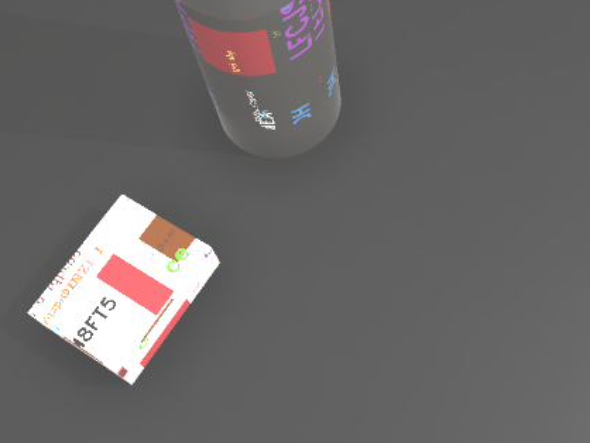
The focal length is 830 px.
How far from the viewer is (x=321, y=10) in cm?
47.0

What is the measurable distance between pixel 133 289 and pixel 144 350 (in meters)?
0.04

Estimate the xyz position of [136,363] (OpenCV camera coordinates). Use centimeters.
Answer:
(-9.6, 8.6, 51.3)

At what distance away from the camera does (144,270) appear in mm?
522

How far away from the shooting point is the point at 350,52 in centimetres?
60.6

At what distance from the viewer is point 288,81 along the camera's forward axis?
495mm

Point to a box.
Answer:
(126, 288)

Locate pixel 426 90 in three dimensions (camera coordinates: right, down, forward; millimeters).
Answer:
(94, -93, 586)

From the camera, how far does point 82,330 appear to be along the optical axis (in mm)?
511

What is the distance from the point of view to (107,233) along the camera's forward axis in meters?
0.54

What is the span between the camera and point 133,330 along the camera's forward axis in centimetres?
50.7

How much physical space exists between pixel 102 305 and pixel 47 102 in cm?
18.4

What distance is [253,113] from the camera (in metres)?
0.53
